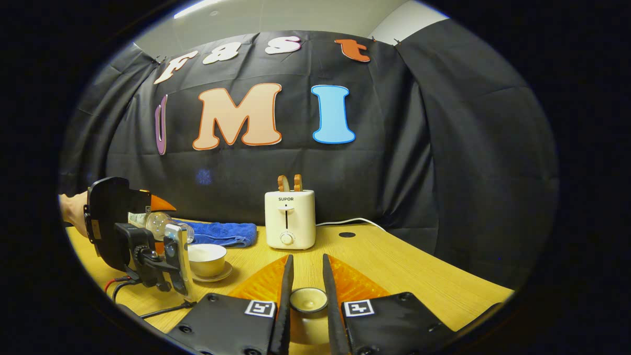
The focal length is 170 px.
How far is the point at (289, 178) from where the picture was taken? 614 mm
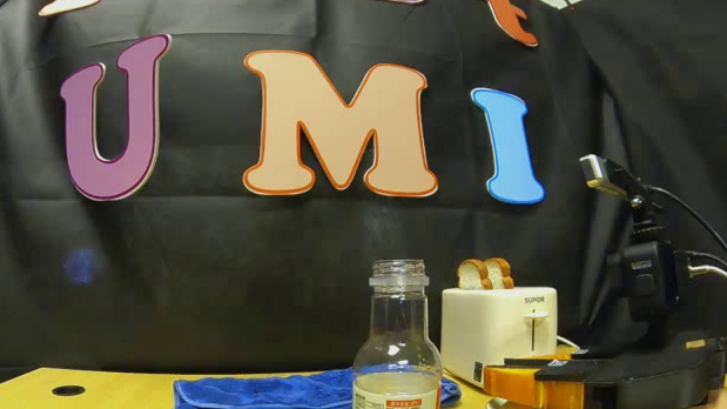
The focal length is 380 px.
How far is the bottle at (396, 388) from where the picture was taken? 192 mm
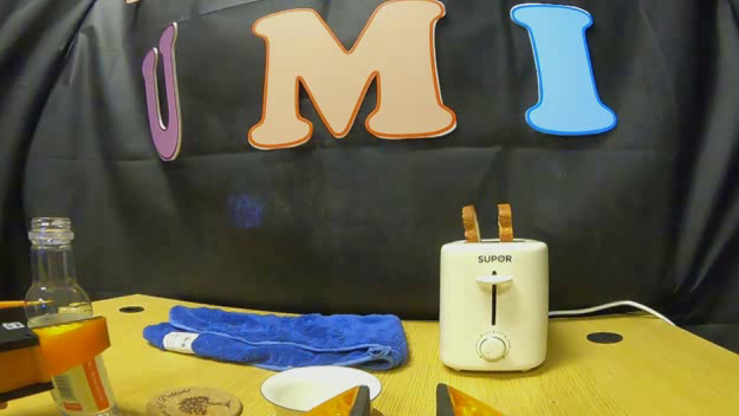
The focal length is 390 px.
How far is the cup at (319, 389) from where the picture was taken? 254 mm
